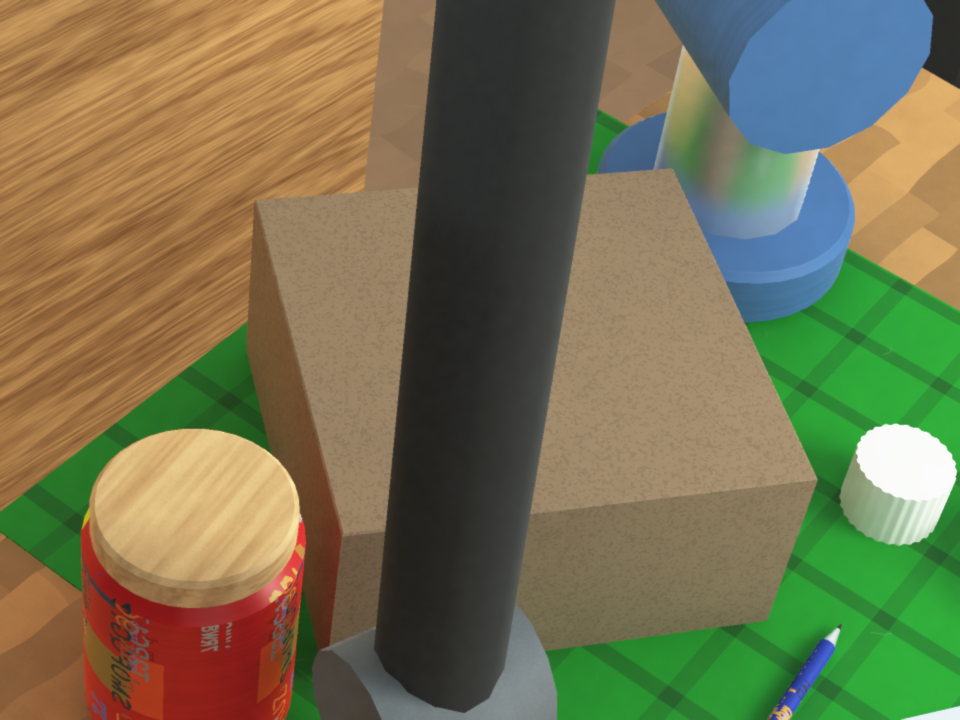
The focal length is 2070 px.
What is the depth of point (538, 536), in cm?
82.4
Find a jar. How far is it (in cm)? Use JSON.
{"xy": [191, 581], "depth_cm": 73.6}
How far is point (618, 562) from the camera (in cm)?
85.0
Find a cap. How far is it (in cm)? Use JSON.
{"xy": [897, 484], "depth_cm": 93.4}
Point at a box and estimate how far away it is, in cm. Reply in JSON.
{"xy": [628, 430], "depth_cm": 84.8}
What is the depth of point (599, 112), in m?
1.15
